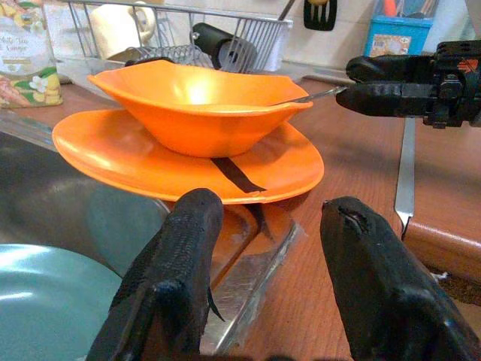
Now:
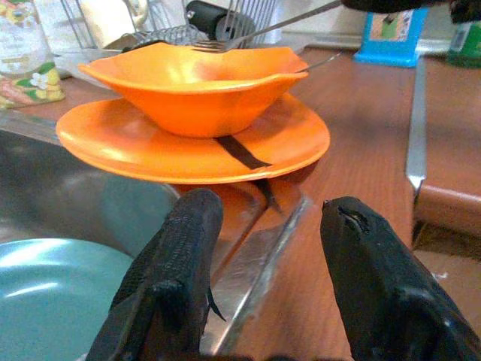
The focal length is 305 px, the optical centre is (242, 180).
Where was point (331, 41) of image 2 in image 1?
[328, 75]
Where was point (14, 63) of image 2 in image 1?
[15, 64]
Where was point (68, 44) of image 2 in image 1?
[72, 51]
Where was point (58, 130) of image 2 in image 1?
[54, 135]
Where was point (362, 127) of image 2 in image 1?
[354, 160]
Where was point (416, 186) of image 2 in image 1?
[404, 223]
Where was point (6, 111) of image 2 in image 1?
[1, 111]
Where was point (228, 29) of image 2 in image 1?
[231, 53]
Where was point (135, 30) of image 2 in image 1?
[140, 45]
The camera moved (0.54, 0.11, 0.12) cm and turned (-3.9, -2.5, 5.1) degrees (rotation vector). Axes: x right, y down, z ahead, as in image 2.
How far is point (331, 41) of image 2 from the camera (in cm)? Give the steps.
In image 1: (328, 75)
Lens distortion: small
Corrected for the turn = (328, 75) rotated by (3.9, 2.5, -5.1) degrees = (334, 41)
Disparity in x = 334 - 331 = 3 px, too small to triangulate
Depth ≈ 68.5 cm
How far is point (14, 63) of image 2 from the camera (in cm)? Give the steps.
In image 1: (15, 64)
Lens distortion: small
Corrected for the turn = (15, 64) rotated by (3.9, 2.5, -5.1) degrees = (19, 64)
Disparity in x = 19 - 14 = 5 px, too small to triangulate
Depth ≈ 34.5 cm
